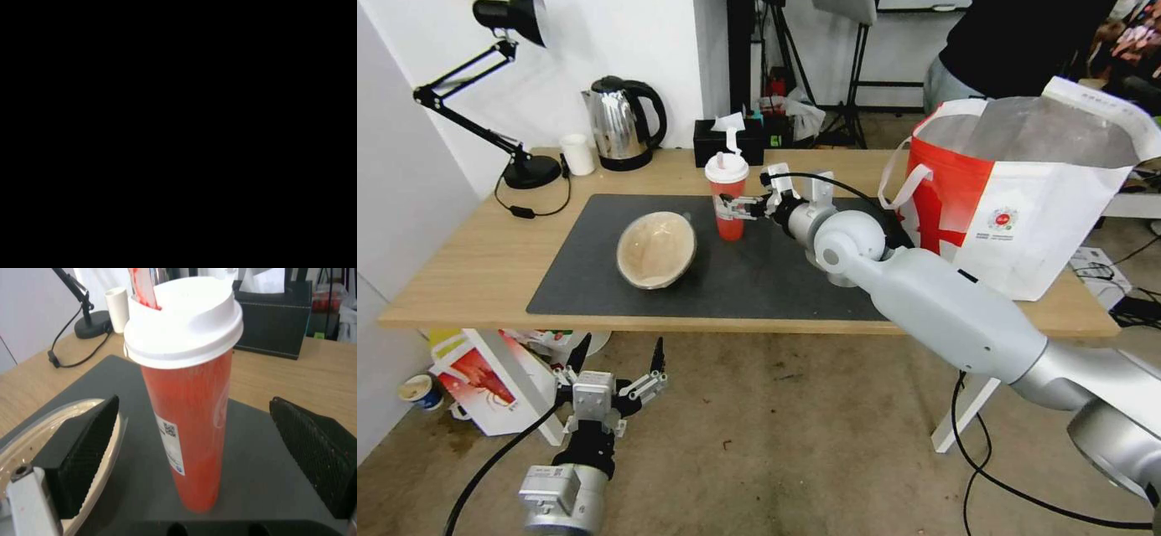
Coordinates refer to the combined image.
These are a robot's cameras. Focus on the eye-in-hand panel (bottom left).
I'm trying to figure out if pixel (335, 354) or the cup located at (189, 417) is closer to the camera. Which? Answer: cup located at (189, 417)
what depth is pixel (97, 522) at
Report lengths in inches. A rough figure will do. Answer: 9
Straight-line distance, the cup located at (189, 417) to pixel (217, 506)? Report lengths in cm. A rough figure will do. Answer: 14
